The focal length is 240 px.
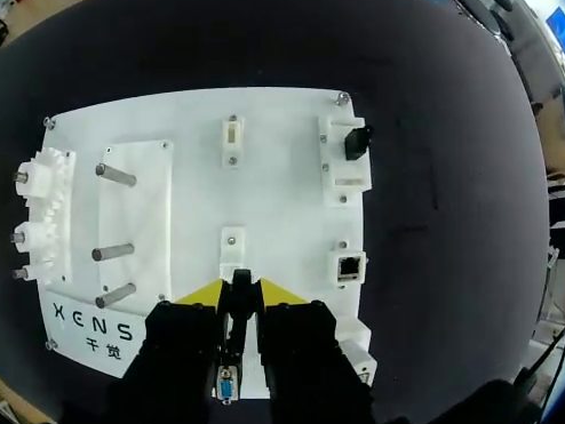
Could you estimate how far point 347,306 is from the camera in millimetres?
169

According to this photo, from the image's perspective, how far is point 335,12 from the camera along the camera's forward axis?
19.0cm

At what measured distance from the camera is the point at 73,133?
15.0cm

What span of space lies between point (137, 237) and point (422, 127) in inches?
10.21

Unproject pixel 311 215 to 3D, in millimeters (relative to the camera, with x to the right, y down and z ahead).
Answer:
(20, 2, 169)

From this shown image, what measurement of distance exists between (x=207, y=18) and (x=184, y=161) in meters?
0.16

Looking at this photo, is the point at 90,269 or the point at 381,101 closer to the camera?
the point at 90,269

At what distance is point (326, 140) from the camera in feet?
0.50

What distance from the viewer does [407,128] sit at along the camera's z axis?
0.19m

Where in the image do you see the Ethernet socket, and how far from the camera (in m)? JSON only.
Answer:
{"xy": [350, 266], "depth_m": 0.154}

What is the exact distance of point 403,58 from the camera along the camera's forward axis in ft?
0.64

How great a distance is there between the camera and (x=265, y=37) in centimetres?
18.0

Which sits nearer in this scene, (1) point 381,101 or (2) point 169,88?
(2) point 169,88

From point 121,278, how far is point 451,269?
0.29m

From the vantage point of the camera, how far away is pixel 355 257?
0.15m

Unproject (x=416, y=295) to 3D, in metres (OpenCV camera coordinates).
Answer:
(0.123, 0.076, 0.185)

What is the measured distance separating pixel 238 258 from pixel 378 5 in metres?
0.32

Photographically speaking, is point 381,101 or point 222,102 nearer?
point 222,102
